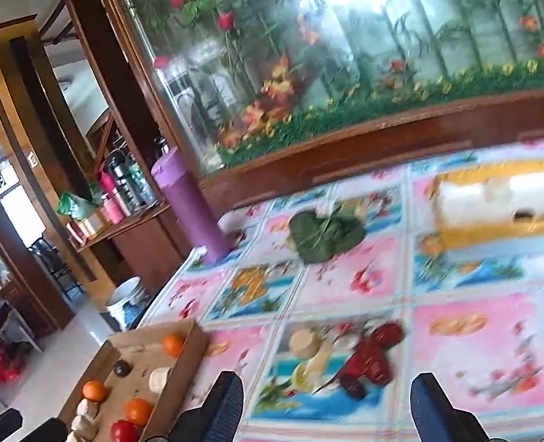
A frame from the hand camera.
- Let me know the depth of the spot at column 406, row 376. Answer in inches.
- 9.7 inches.
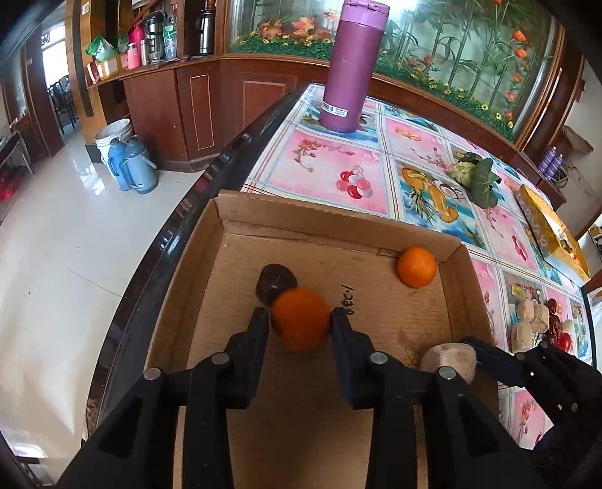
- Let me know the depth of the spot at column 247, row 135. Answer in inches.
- 10.5 inches.
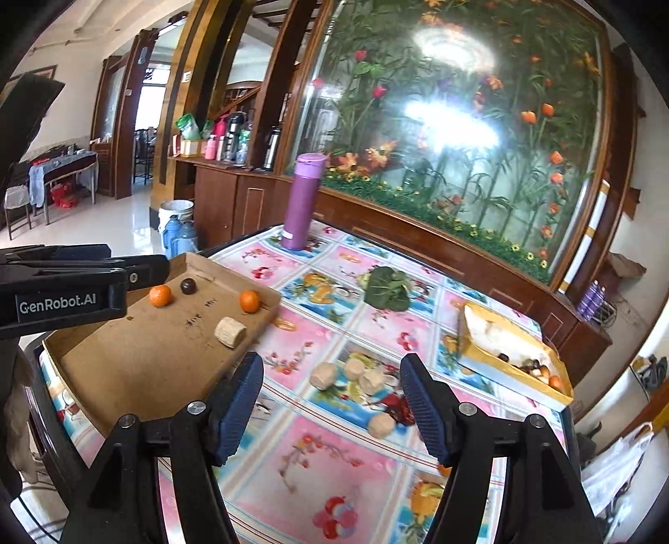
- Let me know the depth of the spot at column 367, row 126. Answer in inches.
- 47.3 inches.
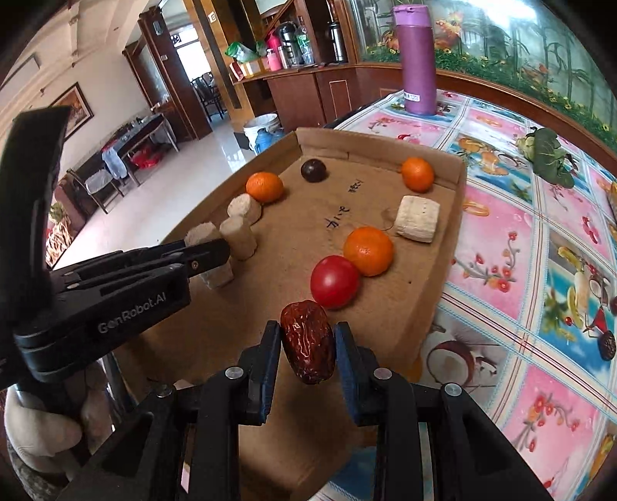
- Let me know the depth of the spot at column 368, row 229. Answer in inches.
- 5.9 inches.
